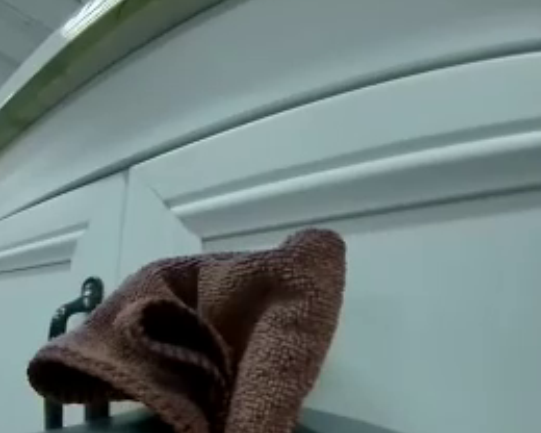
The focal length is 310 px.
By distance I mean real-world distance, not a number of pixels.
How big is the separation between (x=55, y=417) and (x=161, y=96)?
18.3 centimetres

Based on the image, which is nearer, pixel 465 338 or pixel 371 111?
pixel 465 338

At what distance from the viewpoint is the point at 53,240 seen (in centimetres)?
18.3

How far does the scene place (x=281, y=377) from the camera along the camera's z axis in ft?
0.240

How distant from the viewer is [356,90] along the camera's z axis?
12.0 centimetres

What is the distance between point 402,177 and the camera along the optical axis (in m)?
0.105

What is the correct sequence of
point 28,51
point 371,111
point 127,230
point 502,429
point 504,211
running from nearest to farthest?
point 502,429, point 504,211, point 371,111, point 127,230, point 28,51

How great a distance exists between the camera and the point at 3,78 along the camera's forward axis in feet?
7.522

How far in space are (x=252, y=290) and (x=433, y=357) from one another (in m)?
0.061

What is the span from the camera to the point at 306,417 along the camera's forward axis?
0.269ft

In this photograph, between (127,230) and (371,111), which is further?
(127,230)

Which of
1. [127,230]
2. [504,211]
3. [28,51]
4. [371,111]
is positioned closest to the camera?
[504,211]

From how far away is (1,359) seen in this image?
0.185m

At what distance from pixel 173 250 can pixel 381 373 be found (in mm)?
97

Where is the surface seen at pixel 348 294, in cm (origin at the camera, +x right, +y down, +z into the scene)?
(2.7, 2.6, 10.4)

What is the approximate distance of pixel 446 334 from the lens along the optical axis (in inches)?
3.47

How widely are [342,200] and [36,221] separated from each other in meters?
0.215

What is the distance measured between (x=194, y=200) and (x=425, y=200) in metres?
0.093

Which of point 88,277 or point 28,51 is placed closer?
point 88,277

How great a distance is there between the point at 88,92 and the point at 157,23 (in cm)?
7.8

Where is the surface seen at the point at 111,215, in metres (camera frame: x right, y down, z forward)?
(-0.089, -0.002, 0.162)

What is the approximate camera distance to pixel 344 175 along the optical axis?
0.112 metres

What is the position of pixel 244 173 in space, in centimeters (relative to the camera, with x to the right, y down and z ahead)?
(-1.1, -1.8, 13.0)
